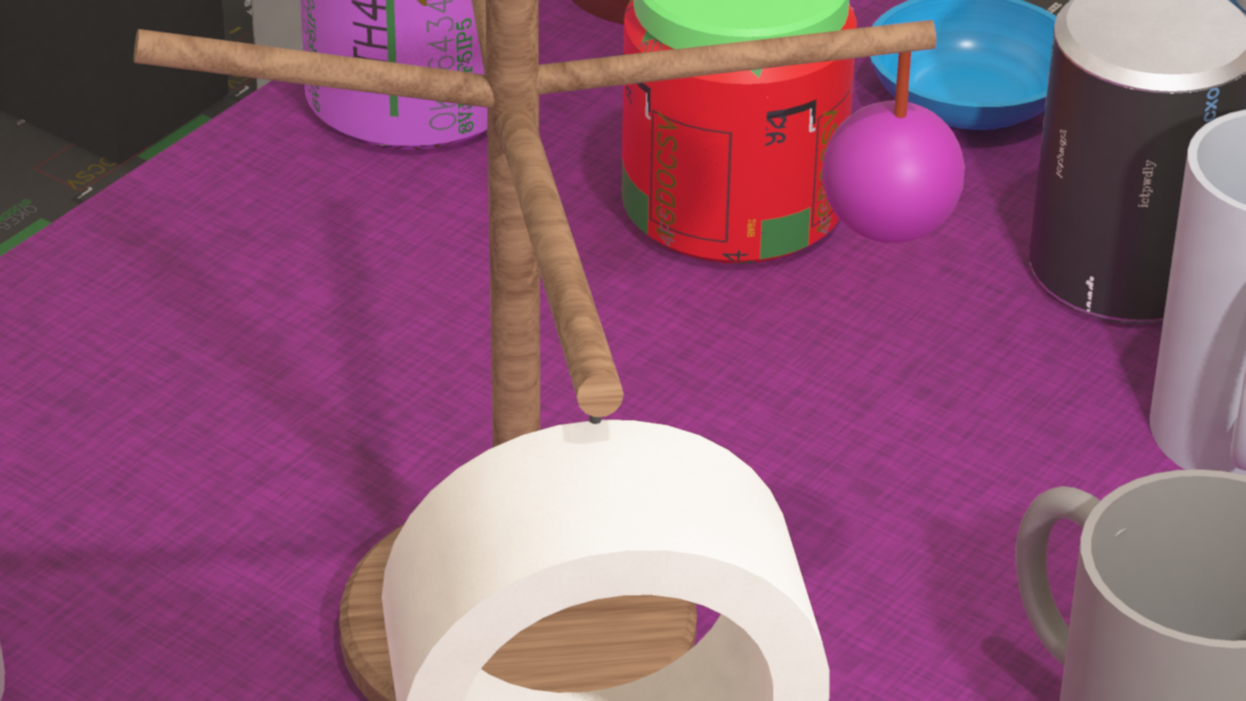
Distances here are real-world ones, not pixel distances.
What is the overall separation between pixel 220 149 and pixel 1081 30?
13.86 inches

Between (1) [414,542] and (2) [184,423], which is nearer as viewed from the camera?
(1) [414,542]

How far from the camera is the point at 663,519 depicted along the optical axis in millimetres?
748

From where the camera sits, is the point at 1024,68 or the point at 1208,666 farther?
the point at 1024,68

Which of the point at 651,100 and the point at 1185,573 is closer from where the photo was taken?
the point at 1185,573

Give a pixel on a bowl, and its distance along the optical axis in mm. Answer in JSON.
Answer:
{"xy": [975, 60], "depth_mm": 1334}

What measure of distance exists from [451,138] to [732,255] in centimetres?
13.5

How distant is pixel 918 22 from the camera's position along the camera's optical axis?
36.83 inches

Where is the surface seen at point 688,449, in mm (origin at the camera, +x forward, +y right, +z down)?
(775, 16, 24)

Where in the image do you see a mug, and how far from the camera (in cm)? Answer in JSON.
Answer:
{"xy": [1158, 573], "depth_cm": 99.7}

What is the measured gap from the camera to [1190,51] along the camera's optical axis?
1.145m

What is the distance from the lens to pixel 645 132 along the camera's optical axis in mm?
1204

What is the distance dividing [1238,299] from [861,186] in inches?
7.48

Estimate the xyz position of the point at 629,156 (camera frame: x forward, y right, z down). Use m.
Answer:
(1.223, 0.003, -0.074)

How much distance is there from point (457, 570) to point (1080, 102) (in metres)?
0.468

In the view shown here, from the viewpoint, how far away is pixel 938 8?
1.335m

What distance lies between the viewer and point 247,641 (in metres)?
1.055

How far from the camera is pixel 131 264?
1221 mm

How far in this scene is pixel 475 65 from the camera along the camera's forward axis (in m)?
1.265
